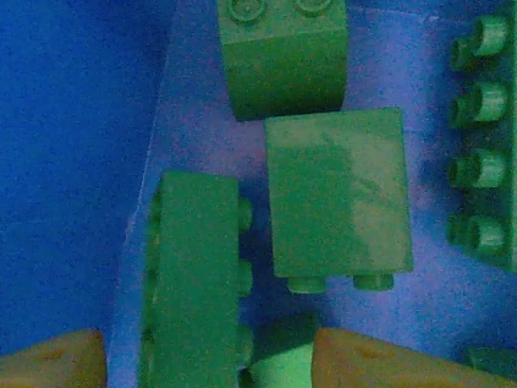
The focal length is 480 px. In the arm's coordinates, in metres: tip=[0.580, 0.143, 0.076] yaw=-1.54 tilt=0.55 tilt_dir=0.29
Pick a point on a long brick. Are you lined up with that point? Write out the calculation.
Long brick: at (190, 293)
Going straight down, the gripper lands at: (214, 340)
Gap right in the picture ≈ -0.006 m
Gap up in the picture ≈ 0.009 m
Picture right, in the arm's axes = (cos(yaw), sin(yaw)) = (cos(-1.54), sin(-1.54)) = (0.031, -1.000)
Picture up, in the arm's axes = (-sin(yaw), cos(yaw)) = (1.000, 0.031)
Move = gap right × picture right + gap up × picture up = -0.006 × (0.031, -1.000) + 0.009 × (1.000, 0.031) = (0.009, 0.006) m
Goal = tip + move = (0.580, 0.143) + (0.009, 0.006) = (0.589, 0.149) m
Distance to move = √(0.009² + 0.006²) = 0.011 m
Lined up (within 0.02 m)? 0.011 < 0.02, so yes
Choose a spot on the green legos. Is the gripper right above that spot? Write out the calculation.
Green legos: at (337, 191)
Going straight down, the gripper lands at: (214, 340)
Gap right in the picture ≈ 0.027 m
Gap up in the picture ≈ 0.031 m
Picture right, in the arm's axes = (cos(yaw), sin(yaw)) = (cos(-1.54), sin(-1.54)) = (0.031, -1.000)
Picture up, in the arm's axes = (-sin(yaw), cos(yaw)) = (1.000, 0.031)
Move = gap right × picture right + gap up × picture up = 0.027 × (0.031, -1.000) + 0.031 × (1.000, 0.031) = (0.032, -0.026) m
Goal = tip + move = (0.580, 0.143) + (0.032, -0.026) = (0.612, 0.117) m
Distance to move = √(0.032² + (-0.026)²) = 0.041 m
Lined up (within 0.02 m)? 0.041 ≥ 0.02, so no
